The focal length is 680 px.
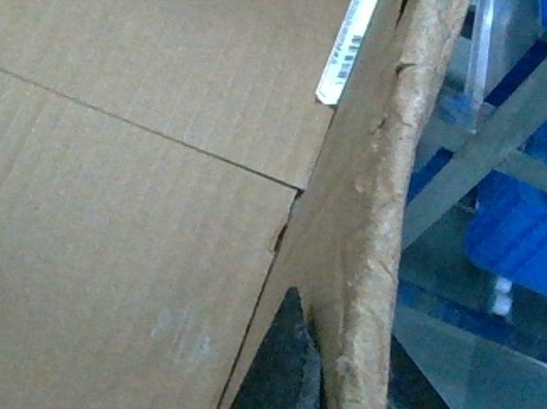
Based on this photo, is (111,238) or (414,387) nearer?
(414,387)

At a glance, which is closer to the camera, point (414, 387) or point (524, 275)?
point (414, 387)

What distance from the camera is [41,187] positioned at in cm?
24.9

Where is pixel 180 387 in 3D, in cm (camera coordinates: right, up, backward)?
(-3.3, -6.4, -24.0)

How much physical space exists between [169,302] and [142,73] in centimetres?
9.2

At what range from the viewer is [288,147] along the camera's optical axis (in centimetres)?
26.7

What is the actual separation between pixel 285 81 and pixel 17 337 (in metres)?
0.140

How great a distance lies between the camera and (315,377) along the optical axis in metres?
0.077

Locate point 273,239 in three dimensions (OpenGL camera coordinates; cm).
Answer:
(0.0, -1.3, -25.5)

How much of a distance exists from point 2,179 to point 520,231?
2.462 feet

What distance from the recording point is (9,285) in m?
0.240

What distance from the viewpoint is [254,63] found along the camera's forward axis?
0.275 m

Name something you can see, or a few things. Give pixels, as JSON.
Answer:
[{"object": "white label", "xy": [349, 36]}]

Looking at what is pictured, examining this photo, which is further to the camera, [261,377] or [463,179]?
[463,179]

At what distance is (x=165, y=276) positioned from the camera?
0.814 feet

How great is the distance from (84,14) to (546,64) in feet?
1.085

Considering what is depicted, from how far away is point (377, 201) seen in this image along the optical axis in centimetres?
7.9

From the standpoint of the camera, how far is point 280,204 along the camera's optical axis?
0.853ft
